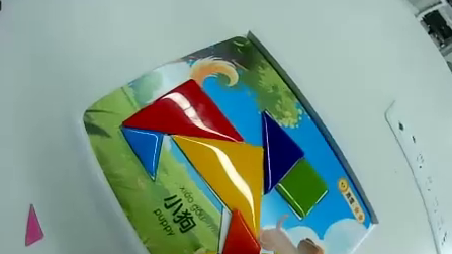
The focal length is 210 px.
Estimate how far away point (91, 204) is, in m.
0.13
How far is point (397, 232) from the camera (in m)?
0.19
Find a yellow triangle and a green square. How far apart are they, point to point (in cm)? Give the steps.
Yellow triangle: at (230, 166), depth ≈ 13.7 cm
Green square: at (301, 188), depth ≈ 14.4 cm
Gap in the image plane ≈ 5.2 cm
Depth gap = 14.4 - 13.7 = 0.7 cm
Distance = sqrt(gap in the image plane^2 + depth gap^2) = sqrt(5.2^2 + 0.7^2) = 5.2 cm
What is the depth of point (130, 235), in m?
0.12
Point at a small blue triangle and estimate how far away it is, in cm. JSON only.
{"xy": [283, 153], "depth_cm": 14.7}
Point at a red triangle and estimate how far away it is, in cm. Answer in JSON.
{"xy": [185, 112], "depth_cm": 14.0}
